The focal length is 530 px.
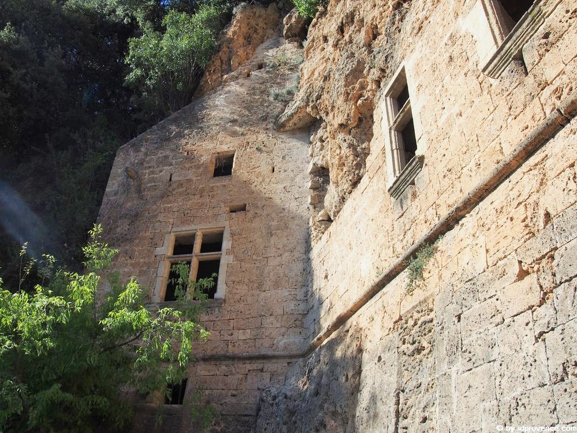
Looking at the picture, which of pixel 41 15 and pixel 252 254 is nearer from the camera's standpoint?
pixel 252 254

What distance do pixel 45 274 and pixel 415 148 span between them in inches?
185

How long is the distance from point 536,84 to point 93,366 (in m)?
4.60

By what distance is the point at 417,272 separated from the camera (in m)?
4.16

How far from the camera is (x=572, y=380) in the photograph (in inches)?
98.1

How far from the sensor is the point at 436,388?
3.45 metres

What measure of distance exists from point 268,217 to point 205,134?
242 centimetres

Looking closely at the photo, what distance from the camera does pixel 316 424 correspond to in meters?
4.82

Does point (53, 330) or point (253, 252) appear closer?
point (53, 330)

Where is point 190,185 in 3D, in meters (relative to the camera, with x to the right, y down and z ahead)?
(-1.63, -0.52, 8.75)

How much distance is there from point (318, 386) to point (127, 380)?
1980 millimetres

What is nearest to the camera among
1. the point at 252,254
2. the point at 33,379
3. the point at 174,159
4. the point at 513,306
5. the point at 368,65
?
the point at 513,306

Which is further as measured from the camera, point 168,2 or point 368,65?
point 168,2

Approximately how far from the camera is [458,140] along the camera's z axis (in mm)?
4094

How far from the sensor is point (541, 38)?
11.2 feet

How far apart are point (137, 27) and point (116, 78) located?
189cm

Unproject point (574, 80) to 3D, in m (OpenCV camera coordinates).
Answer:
(1.68, -0.80, 3.09)

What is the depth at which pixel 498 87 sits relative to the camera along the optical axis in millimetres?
3748

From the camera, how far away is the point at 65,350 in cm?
514

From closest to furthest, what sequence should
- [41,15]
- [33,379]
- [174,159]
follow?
[33,379] < [174,159] < [41,15]

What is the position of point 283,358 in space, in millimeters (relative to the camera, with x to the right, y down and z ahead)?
(-59, 1766, 6531)

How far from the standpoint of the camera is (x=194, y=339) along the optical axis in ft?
22.1

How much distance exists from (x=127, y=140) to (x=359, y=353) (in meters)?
8.63
